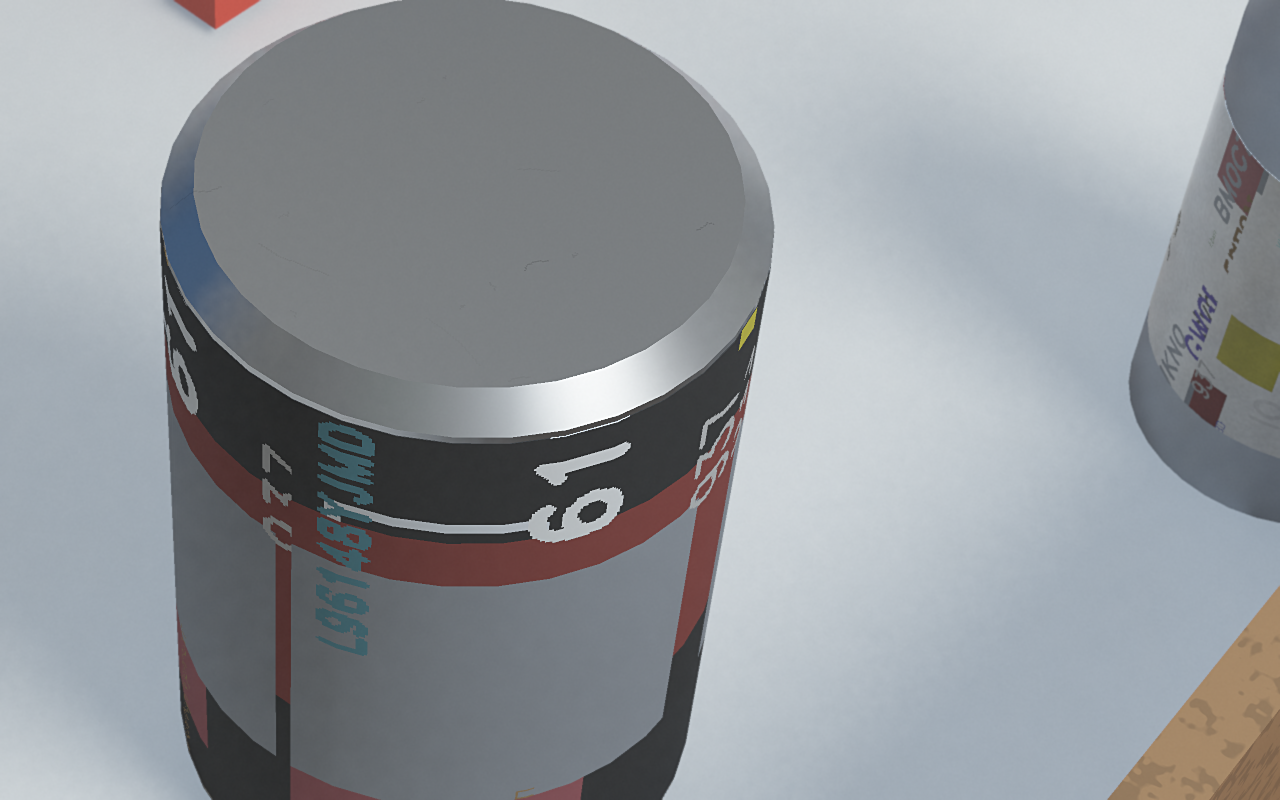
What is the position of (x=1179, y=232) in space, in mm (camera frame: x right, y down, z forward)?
(84, -26, 467)

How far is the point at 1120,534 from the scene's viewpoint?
47.5 centimetres

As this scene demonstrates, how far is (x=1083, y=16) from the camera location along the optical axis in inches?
21.90

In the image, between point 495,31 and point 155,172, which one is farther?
point 155,172

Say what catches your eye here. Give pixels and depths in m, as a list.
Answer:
- can (453, 405): 0.336 m

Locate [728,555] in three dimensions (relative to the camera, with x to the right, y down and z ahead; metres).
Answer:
(0.014, 0.024, 0.465)

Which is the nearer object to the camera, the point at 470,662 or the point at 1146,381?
the point at 470,662

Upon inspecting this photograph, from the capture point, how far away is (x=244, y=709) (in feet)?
1.293

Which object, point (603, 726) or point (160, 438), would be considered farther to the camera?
point (160, 438)

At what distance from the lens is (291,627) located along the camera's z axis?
0.372 meters

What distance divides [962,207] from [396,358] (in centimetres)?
20.2

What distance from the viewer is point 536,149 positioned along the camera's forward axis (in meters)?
0.363

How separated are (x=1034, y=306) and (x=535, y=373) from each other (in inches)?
7.29

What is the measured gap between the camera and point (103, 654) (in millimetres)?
442

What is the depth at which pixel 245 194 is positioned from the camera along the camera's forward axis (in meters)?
0.353

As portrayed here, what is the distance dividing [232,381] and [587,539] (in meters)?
0.046

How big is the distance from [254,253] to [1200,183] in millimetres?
170

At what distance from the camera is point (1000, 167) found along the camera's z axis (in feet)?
1.731
